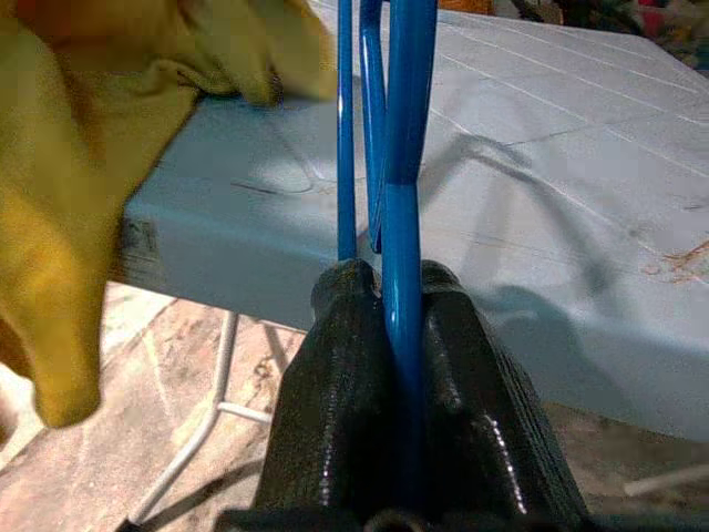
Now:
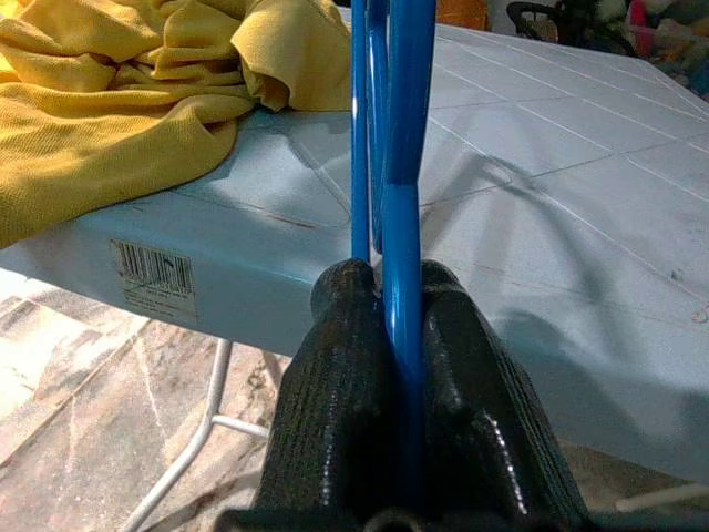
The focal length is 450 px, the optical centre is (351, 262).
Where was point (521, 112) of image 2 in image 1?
[507, 88]
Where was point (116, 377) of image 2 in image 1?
[127, 368]
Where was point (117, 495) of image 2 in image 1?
[129, 482]
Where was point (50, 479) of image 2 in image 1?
[65, 466]
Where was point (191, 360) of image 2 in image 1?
[199, 352]
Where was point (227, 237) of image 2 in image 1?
[194, 203]
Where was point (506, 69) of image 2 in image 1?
[498, 49]
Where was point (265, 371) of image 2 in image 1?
[271, 361]
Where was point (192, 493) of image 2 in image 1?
[201, 479]
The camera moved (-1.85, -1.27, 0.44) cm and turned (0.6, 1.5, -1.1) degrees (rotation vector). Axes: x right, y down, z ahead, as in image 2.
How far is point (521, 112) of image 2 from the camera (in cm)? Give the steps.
Match in image 1: (507, 88)
Lens distortion: small
With the camera's turn undone = (507, 88) rotated by (-0.6, -1.5, 1.1) degrees = (497, 98)
Disparity in x = 497 − 521 = -24 px
Pixels from centre = 497 − 351 = 146 px
Depth = (focal length × move right − pixels from centre × move ahead) / disparity = (450 × (-1.85) − 146 × 0.44) / (-24) = (-832.5 − 64.24) / (-24) = -896.74 / (-24) = 37.4 cm
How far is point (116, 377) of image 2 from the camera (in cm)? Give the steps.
Match in image 1: (127, 368)
Lens distortion: small
With the camera's turn undone = (127, 368) rotated by (-0.6, -1.5, 1.1) degrees = (109, 370)
Disparity in x = 109 − 116 = -7 px, too small to triangulate
Depth by eye ≈ 95.4 cm
